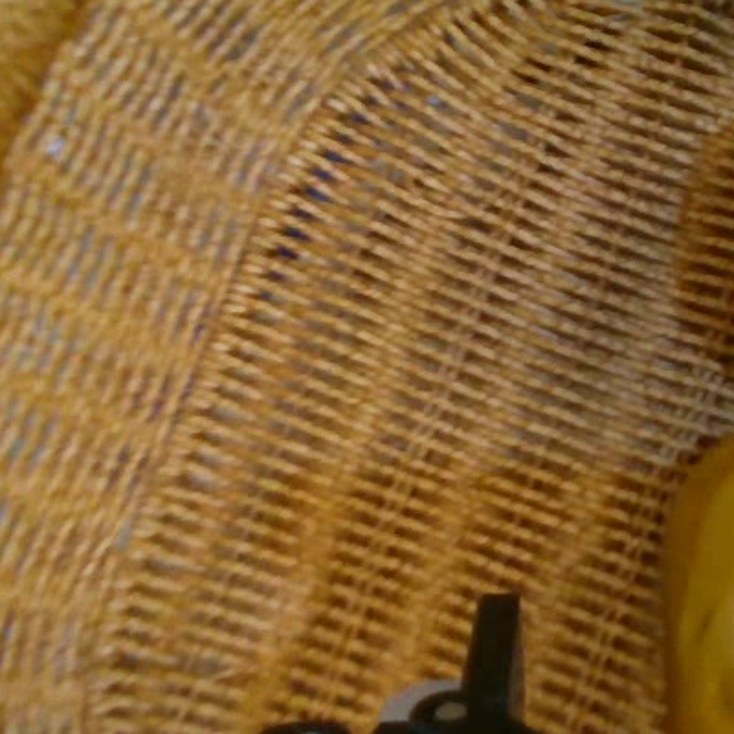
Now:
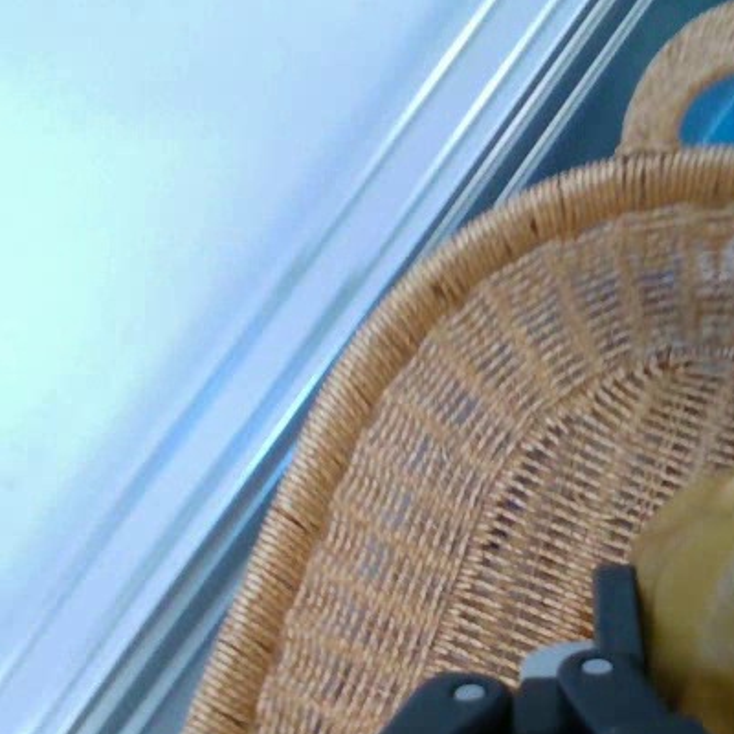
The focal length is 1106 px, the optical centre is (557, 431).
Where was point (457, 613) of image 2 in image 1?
[225, 349]
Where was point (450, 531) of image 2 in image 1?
[216, 226]
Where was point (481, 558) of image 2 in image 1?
[264, 269]
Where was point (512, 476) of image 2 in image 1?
[315, 148]
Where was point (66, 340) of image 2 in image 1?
out of view
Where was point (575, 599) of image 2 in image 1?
[403, 333]
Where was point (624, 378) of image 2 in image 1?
[489, 10]
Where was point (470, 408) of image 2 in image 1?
[250, 38]
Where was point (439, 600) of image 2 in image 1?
[197, 329]
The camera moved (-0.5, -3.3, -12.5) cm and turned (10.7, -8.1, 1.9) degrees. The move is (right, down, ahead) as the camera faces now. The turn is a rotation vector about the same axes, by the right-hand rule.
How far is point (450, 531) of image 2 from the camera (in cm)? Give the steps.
In image 1: (216, 226)
Lens distortion: small
Without the rotation = (216, 226) rotated by (-10.7, 8.1, -1.9) degrees = (383, 447)
Shift in y = 447 - 531 = -84 px
Pixels from centre = 447 - 431 = 16 px
Depth = (focal length * move down - pixels from centre * move ahead) / shift = (1106 * (-3.3) - 16 * (-12.5)) / (-84) = (-3649.8 - (-200)) / (-84) = -3449.8 / (-84) = 41.1 cm
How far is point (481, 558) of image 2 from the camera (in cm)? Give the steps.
In image 1: (264, 269)
Lens distortion: small
Without the rotation = (264, 269) rotated by (-10.7, 8.1, -1.9) degrees = (427, 485)
Shift in y = 485 - 558 = -73 px
Pixels from centre = 485 - 431 = 54 px
Depth = (focal length * move down - pixels from centre * move ahead) / shift = (1106 * (-3.3) - 54 * (-12.5)) / (-73) = (-3649.8 - (-675)) / (-73) = -2974.8 / (-73) = 40.8 cm
